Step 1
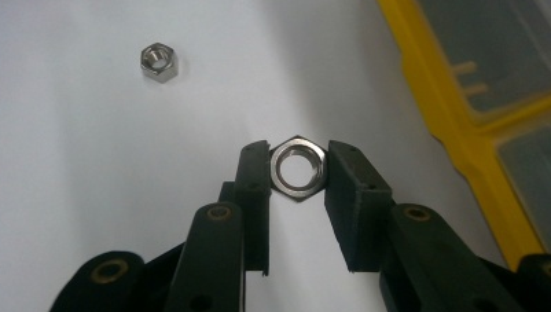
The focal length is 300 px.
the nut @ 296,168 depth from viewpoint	18.3 centimeters
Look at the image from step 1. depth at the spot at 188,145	18.3 centimeters
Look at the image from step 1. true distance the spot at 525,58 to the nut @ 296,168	12.2 centimeters
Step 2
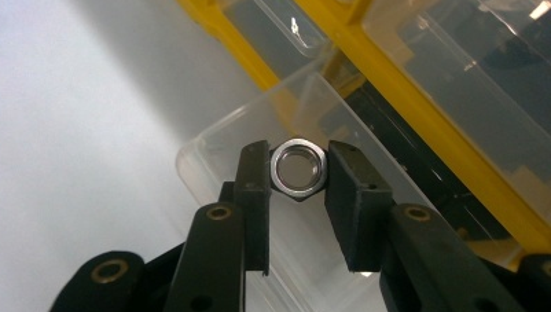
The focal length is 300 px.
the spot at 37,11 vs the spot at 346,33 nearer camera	The spot at 346,33
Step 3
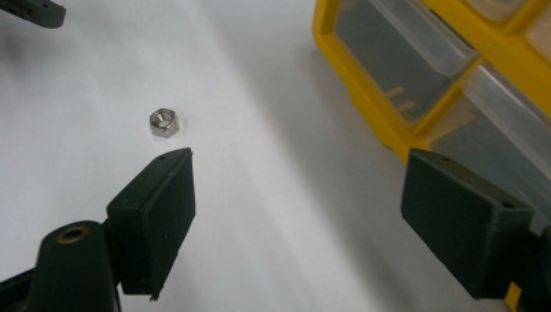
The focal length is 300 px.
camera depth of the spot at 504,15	13.7 centimeters
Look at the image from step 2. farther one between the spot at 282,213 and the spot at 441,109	The spot at 282,213
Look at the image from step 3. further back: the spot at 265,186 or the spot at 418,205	The spot at 265,186
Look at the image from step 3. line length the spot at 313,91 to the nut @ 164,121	13.4 centimeters
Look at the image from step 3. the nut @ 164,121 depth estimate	25.0 centimeters
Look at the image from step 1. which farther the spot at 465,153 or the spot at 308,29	The spot at 308,29
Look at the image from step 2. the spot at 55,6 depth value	25.3 centimeters
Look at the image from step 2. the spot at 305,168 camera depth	9.3 centimeters
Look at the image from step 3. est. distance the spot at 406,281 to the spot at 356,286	3.4 centimeters
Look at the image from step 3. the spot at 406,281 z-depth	20.4 centimeters
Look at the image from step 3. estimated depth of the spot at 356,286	20.1 centimeters
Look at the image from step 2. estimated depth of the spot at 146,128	23.1 centimeters
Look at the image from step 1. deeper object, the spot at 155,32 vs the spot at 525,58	The spot at 155,32
